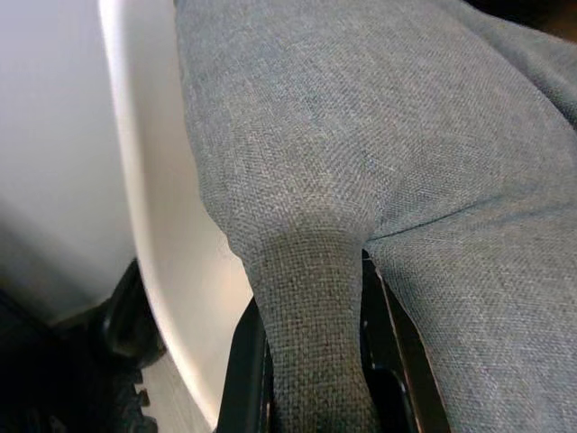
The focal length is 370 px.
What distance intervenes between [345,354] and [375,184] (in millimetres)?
45

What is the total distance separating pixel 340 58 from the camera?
11.2 centimetres

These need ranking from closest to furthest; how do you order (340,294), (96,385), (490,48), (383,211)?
(340,294), (383,211), (490,48), (96,385)

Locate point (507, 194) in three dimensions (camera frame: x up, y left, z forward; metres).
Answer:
(0.007, -0.069, 0.117)

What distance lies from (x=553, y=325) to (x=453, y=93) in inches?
2.85

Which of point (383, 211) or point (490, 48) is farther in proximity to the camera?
point (490, 48)

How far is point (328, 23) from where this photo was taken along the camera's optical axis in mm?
125

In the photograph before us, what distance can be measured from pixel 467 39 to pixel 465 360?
0.366 feet

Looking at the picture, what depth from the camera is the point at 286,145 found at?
0.090m

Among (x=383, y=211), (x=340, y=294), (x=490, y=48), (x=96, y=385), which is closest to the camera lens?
(x=340, y=294)

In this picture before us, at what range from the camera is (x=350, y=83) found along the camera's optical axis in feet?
0.345

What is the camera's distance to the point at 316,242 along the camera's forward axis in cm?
7.3

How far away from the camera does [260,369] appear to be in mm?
64

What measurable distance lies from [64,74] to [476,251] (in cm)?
59.5

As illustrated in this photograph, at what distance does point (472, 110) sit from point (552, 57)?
0.071 meters

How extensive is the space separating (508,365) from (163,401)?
0.920m

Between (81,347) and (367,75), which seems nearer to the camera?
(367,75)

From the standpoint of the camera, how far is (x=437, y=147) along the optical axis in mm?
108

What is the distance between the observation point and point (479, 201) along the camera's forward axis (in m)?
0.113

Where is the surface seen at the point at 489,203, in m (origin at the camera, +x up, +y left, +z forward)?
(0.004, -0.062, 0.115)

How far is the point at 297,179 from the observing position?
0.083 meters

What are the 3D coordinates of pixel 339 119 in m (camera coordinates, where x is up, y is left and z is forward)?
(0.025, -0.013, 0.097)

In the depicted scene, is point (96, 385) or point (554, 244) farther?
point (96, 385)
